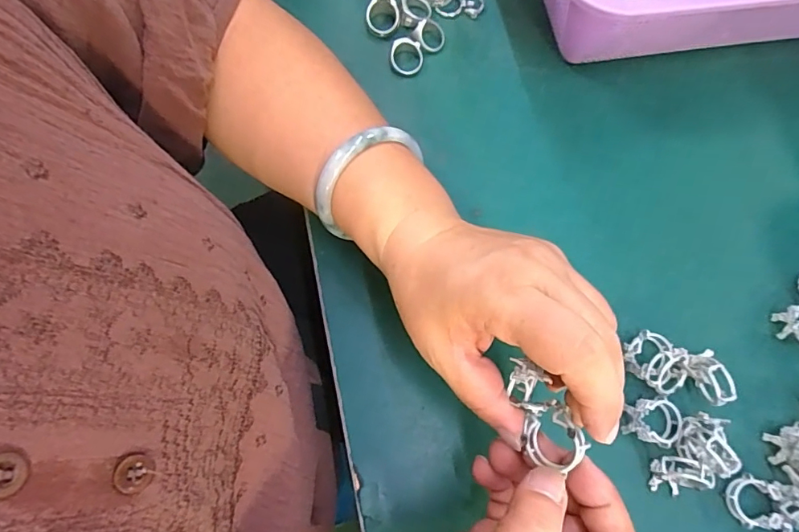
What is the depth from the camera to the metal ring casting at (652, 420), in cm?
26.8
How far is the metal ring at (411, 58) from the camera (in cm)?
33.5
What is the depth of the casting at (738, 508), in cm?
26.2
